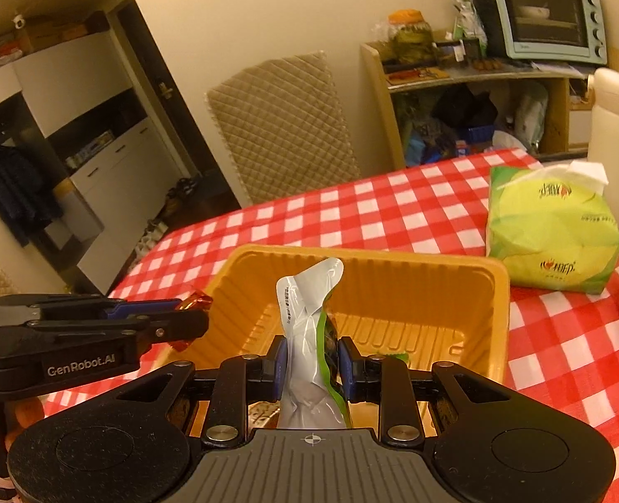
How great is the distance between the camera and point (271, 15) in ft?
2.89

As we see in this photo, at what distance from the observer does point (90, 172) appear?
182.9 cm

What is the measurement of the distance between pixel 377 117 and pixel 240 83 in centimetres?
54.7

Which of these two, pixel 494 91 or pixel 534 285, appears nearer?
pixel 534 285

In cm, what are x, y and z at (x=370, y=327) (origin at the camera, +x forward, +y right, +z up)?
(28.1, 5.8, -7.1)

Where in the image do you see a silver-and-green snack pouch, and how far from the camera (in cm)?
(307,314), 13.7 cm

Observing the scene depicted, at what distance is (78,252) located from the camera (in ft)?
5.94

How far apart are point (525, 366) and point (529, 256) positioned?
0.301 feet

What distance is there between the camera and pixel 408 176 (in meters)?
0.45

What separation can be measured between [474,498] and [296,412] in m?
0.09

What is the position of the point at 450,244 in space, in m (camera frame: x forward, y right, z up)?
(0.321, 0.157, 0.009)

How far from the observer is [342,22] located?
88.6 centimetres

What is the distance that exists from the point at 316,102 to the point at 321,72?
0.337 ft

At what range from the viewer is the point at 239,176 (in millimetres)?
1085

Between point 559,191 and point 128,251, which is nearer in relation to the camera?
point 559,191

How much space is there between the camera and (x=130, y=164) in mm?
2265

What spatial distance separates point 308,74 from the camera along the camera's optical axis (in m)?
0.88

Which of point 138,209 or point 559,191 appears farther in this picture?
point 138,209
